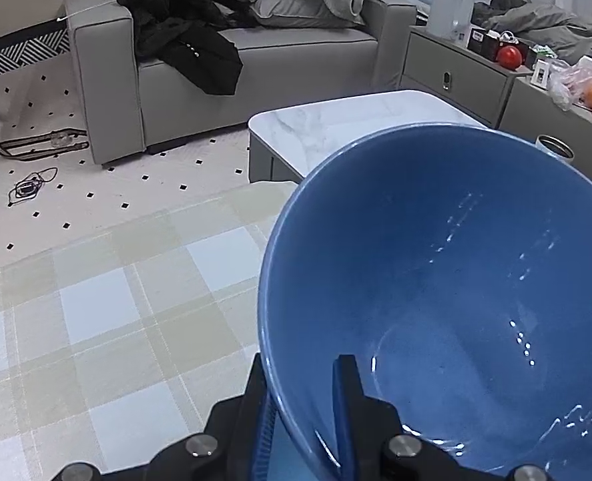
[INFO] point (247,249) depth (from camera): 64.0 cm
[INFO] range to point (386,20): 209.7 cm
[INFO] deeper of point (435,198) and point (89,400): point (89,400)
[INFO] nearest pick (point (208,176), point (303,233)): point (303,233)
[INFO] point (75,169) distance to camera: 180.1 cm
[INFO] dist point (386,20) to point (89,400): 236.7 cm
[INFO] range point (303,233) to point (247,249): 48.2 cm
